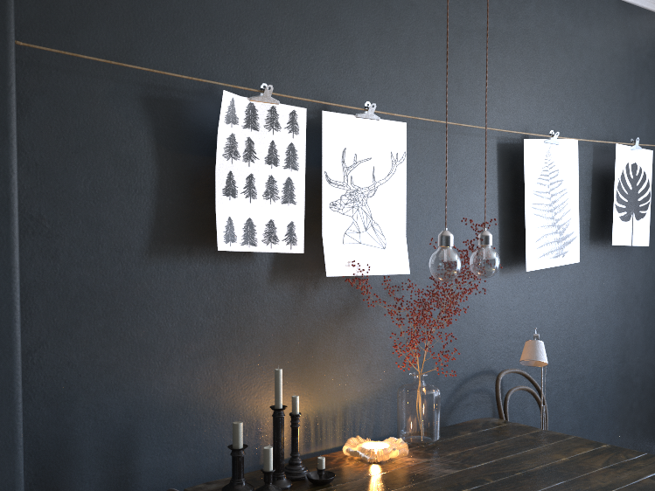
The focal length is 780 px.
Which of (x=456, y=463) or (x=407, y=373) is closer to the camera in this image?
(x=456, y=463)

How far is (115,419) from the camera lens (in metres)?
2.62

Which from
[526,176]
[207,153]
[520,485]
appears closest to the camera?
[520,485]

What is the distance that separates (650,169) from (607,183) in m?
0.31

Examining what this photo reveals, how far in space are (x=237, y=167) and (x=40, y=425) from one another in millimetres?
1081

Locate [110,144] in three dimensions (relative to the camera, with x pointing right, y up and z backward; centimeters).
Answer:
(-72, 33, -260)

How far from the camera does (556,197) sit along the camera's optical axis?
399 cm

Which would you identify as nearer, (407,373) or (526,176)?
(407,373)

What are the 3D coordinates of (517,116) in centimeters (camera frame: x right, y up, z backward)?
(96, 65, -393)

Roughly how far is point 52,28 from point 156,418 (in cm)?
133

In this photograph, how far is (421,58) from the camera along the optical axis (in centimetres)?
349

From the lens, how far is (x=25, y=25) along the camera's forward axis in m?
2.43

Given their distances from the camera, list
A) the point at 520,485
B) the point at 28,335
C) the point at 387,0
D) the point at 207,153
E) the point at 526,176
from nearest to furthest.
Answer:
the point at 28,335 → the point at 520,485 → the point at 207,153 → the point at 387,0 → the point at 526,176

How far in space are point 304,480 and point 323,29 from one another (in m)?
1.75

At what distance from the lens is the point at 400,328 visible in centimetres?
344

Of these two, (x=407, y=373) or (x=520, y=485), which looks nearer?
(x=520, y=485)

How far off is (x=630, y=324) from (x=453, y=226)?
170 centimetres

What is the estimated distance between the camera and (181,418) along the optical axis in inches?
109

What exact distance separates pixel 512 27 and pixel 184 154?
1.98 metres

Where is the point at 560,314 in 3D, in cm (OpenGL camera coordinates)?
(127, -38, -419)

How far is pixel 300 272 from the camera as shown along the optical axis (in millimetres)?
3092

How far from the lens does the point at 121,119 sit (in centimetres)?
262

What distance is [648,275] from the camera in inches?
188
